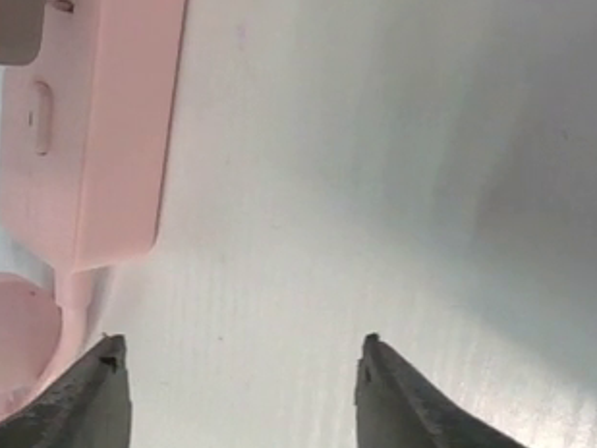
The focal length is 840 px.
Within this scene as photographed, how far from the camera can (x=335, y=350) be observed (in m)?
0.188

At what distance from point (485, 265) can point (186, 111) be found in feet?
0.306

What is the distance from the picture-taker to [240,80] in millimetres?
201

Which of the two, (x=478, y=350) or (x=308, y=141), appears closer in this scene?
(x=478, y=350)

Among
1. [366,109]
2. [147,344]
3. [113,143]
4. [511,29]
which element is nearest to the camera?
[511,29]

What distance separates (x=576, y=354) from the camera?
0.149 m

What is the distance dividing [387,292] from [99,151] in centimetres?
8.0

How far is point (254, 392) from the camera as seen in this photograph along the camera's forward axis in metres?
0.208

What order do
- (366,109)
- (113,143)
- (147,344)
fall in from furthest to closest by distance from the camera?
(147,344), (113,143), (366,109)

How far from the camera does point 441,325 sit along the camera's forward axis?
0.168 meters

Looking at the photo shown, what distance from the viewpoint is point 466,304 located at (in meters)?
0.164

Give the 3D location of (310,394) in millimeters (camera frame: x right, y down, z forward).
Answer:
(2, 40, 195)

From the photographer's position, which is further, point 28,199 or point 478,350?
point 28,199

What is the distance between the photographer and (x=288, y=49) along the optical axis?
0.189 metres

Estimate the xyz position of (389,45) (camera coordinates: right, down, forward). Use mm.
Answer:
(18, -36, 171)

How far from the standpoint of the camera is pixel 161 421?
23.7 centimetres

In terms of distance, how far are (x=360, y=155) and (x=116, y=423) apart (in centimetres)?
7.8

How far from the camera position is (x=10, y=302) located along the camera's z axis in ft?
0.815

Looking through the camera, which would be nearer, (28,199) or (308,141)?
(308,141)

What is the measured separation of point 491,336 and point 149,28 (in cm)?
10.9

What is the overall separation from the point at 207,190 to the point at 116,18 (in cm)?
4.8

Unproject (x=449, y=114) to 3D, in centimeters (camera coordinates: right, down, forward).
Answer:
(2.8, -2.1, 16.2)

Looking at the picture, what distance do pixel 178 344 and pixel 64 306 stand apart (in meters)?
0.046
